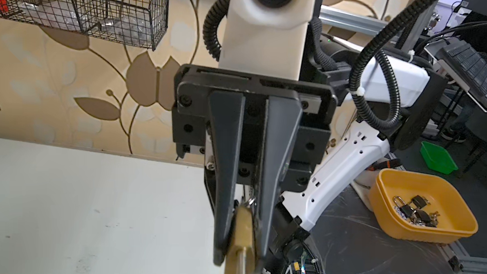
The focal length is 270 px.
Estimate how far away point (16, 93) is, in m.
0.678
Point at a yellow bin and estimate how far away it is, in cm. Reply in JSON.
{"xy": [396, 183], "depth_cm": 75.9}
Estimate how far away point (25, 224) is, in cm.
51.1
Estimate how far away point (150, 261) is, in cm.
50.9
